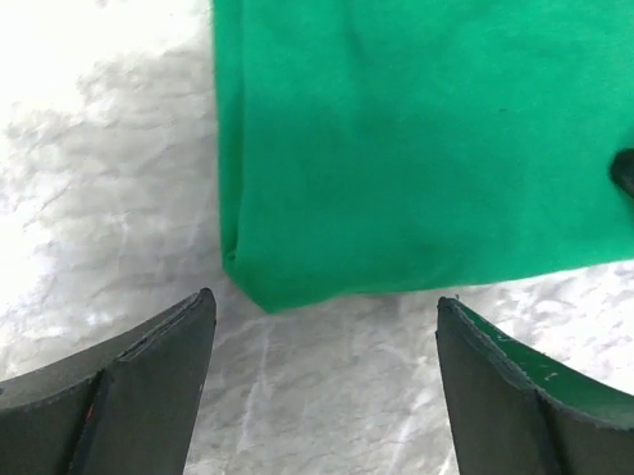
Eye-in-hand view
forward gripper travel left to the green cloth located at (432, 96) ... 0.074 m
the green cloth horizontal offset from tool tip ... Right: 0.036 m
